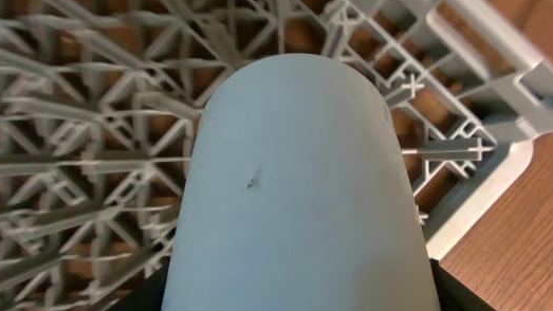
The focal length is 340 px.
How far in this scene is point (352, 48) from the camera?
27.2 cm

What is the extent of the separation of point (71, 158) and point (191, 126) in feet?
0.329

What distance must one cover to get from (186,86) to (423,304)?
0.244 m

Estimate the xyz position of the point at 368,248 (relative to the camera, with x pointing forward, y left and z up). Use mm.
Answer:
(71, -20, -20)

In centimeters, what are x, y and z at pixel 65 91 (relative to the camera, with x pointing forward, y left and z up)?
(27.9, 16.7, 5.0)

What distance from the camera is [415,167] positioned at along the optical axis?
0.278 m

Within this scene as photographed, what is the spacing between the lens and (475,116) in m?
0.264

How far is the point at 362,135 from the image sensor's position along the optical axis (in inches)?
3.45

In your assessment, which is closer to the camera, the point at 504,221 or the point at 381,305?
the point at 381,305

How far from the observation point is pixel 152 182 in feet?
0.913

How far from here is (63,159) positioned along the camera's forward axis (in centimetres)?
27.8

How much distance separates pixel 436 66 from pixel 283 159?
22.7 centimetres

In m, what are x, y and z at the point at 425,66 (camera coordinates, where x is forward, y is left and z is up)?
(0.267, -0.118, 0.070)

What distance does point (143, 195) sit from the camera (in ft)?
0.891

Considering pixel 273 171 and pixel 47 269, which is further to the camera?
pixel 47 269

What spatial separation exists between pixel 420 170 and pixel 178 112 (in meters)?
0.199

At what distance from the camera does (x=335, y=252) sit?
0.069 m

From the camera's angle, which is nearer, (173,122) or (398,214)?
(398,214)

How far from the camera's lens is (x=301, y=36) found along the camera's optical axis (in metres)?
0.278

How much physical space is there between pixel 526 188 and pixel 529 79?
0.124m

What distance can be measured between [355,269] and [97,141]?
0.860 ft
